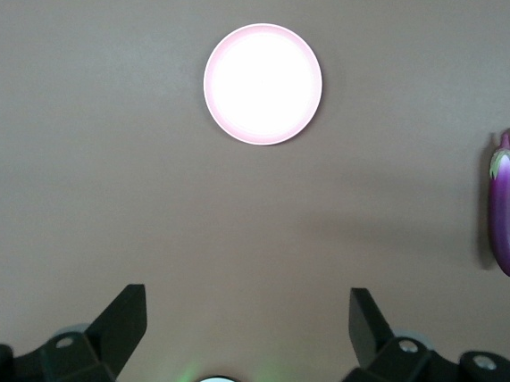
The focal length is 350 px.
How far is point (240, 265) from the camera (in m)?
0.66
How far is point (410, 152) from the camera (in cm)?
61.1
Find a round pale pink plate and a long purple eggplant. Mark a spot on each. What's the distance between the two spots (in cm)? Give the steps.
Round pale pink plate: at (262, 77), depth ~ 59.6 cm
Long purple eggplant: at (504, 160), depth ~ 57.4 cm
Gap across the image ~ 43.0 cm
Depth gap = 59.6 - 57.4 = 2.2 cm
Distance = sqrt(gap across the image**2 + depth gap**2) = sqrt(43.0**2 + 2.2**2) = 43.1 cm
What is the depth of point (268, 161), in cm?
62.3
